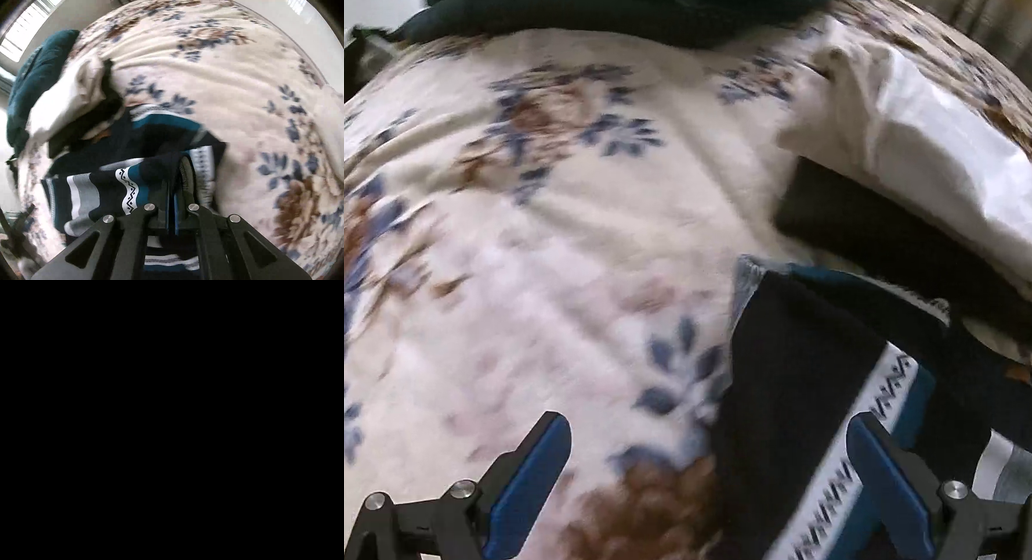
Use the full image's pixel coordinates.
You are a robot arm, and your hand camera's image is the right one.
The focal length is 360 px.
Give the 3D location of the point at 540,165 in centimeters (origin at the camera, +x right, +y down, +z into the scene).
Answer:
(-13.8, -10.8, 30.1)

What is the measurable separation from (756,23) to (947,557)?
2.013 feet

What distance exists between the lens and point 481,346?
8.82 inches

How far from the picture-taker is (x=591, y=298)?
25.2cm

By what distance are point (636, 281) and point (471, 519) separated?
214 mm

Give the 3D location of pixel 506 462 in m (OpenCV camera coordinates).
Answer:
(-0.050, 0.047, 0.077)

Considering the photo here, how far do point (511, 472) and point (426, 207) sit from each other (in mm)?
317

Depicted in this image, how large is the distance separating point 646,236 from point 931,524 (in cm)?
25.7

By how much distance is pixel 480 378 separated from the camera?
21.4 cm

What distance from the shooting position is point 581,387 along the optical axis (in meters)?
0.225

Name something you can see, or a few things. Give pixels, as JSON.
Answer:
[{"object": "bed", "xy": [519, 244]}]

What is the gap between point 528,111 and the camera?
33.4cm

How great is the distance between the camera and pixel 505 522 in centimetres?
6.0

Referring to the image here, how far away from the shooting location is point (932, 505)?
0.180 ft

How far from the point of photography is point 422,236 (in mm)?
260
